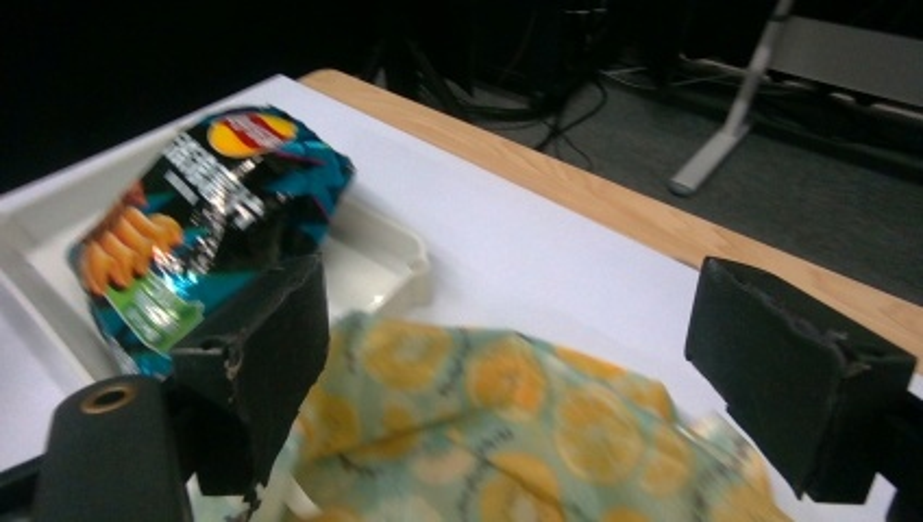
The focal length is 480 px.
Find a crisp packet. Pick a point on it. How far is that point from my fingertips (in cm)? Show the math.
Where the fingertips would meet: pixel (498, 288), depth ≈ 11.2 cm
Crisp packet: pixel (229, 205), depth ≈ 29.9 cm
Forward = object depth - fingertip depth = 29.9 - 11.2 = 18.7 cm
Right of the fingertips ≈ -15.5 cm
Down from the fingertips ≈ -4.1 cm
Straight-line distance = √(forward² + right² + down²) = √(18.7² + (-15.5)² + (-4.1)²) = 24.6 cm
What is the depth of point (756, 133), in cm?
155.4
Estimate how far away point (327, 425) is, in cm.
24.7
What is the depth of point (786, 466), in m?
0.072
